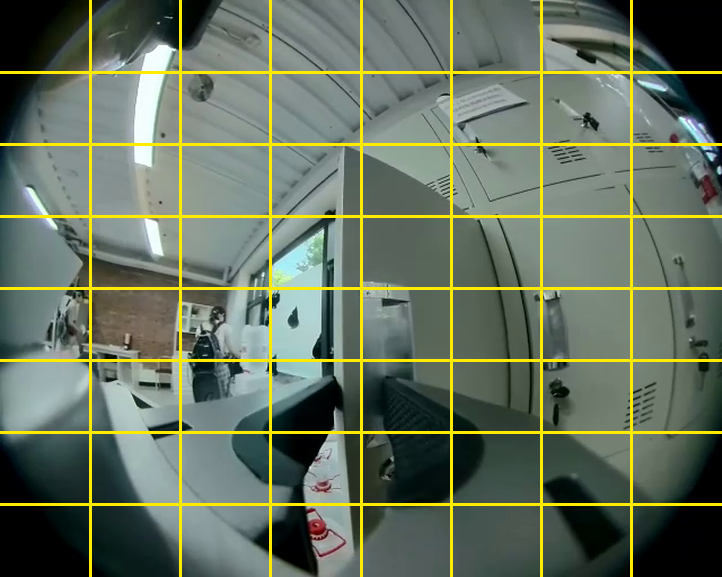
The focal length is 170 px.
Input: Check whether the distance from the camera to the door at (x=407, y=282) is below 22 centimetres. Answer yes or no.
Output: Yes.
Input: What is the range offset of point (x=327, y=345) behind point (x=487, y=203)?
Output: 118.4 centimetres.
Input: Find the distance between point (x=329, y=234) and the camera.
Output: 171.2 centimetres.
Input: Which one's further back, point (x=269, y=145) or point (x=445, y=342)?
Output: Point (x=269, y=145).
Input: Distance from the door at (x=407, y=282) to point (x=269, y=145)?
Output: 197.8 centimetres.
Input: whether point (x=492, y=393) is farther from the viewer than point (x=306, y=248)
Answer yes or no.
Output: No.
